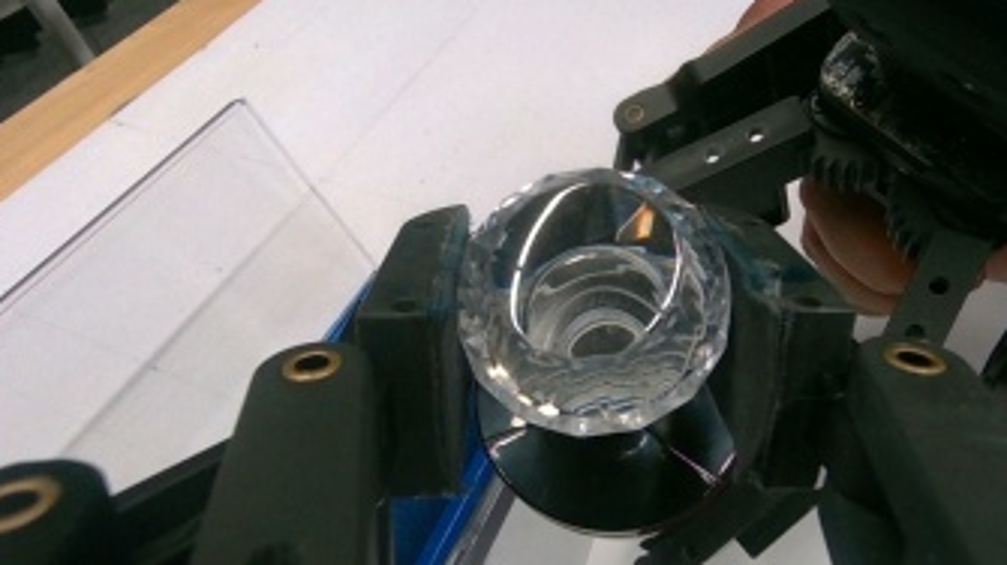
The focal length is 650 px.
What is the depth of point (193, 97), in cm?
38.1
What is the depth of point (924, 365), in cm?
7.6
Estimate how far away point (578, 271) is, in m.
0.098
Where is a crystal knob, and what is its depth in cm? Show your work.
Pixel: (593, 302)
Edges: (593, 169), (593, 434)
Size in the image = 434 - 169 = 265 px
Physical size ≈ 3.9 cm
Distance from the camera = focal length × physical size / size in the image = 650 × 3.9 / 265 = 9.6 cm
